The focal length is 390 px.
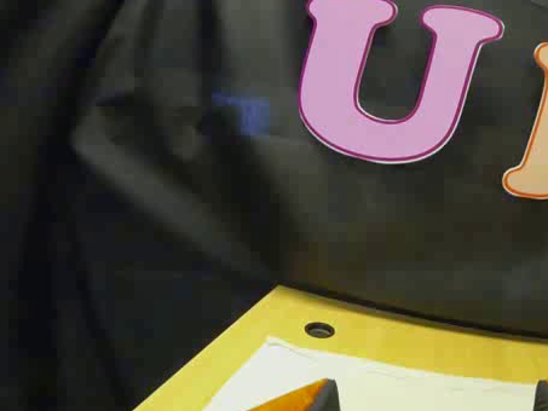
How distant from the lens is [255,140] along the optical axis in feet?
2.004

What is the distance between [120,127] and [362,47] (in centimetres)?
42.7

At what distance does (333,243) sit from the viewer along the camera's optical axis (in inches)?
24.34

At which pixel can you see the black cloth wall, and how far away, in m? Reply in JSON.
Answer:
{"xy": [420, 261], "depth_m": 0.573}

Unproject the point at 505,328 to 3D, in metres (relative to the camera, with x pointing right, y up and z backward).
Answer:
(0.378, -0.246, -0.541)

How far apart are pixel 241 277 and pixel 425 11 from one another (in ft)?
1.903

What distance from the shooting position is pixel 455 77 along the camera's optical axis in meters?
0.472

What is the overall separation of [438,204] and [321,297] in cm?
29.0

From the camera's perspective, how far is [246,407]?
404 mm

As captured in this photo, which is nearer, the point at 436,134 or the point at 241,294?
the point at 436,134

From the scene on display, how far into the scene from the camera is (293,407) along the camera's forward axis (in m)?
0.123

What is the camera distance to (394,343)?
0.541 metres

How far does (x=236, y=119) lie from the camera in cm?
61.0

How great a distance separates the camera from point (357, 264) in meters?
0.617

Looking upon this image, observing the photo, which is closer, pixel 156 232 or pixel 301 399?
pixel 301 399

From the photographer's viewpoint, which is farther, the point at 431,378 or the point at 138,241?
the point at 138,241

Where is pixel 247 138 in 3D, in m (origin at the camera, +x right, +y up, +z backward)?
(-0.047, 0.118, -0.614)

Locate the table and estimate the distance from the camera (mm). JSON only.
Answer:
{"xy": [506, 357], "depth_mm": 485}

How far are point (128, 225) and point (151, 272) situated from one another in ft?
0.330
